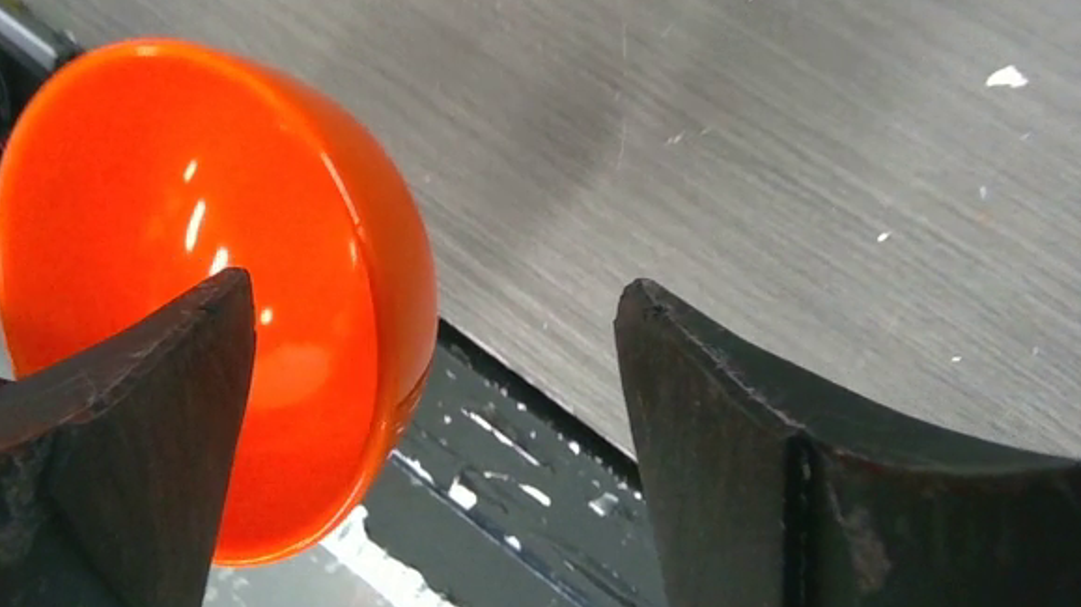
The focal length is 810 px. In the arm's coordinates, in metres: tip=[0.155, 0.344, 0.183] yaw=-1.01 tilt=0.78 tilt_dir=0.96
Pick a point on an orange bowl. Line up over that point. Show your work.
Orange bowl: pixel (187, 169)
Where the gripper would land: (433, 291)
Gap right in the picture ≈ -0.070 m
Gap up in the picture ≈ 0.016 m
Picture right, in the arm's axes = (cos(yaw), sin(yaw)) = (cos(-1.01), sin(-1.01)) = (0.532, -0.847)
Picture up, in the arm's axes = (-sin(yaw), cos(yaw)) = (0.847, 0.532)
Move = gap right · picture right + gap up · picture up = -0.070 · (0.532, -0.847) + 0.016 · (0.847, 0.532) = (-0.024, 0.068) m
Target = tip + move = (0.155, 0.344) + (-0.024, 0.068) = (0.131, 0.412) m
Distance to move = √((-0.024)² + 0.068²) = 0.072 m
Already lined up (within 0.02 m)? 0.072 ≥ 0.02, so no
